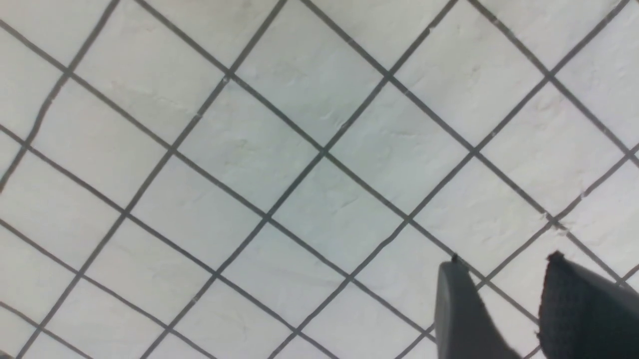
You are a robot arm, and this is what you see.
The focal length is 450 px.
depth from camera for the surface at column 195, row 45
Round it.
17 cm.
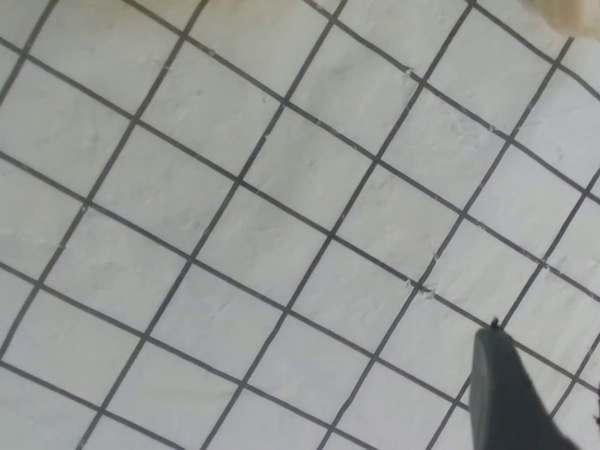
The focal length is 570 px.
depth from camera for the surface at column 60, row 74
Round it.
24 cm.
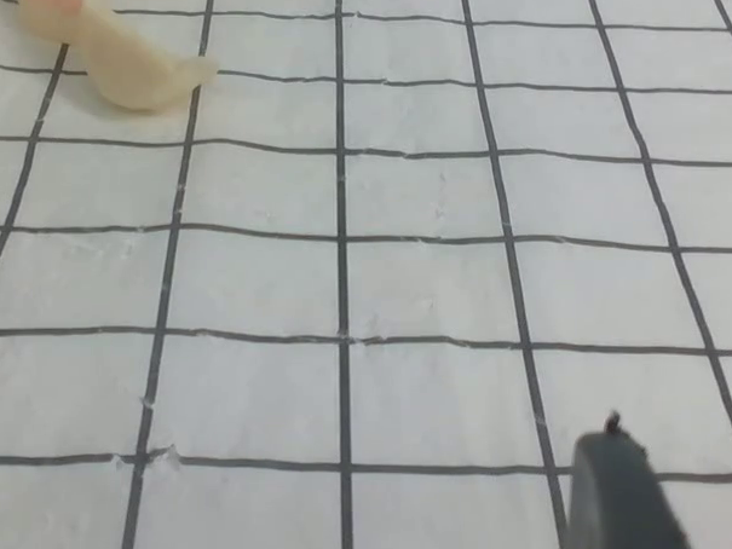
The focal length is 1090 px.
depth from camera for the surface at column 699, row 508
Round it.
26 cm.
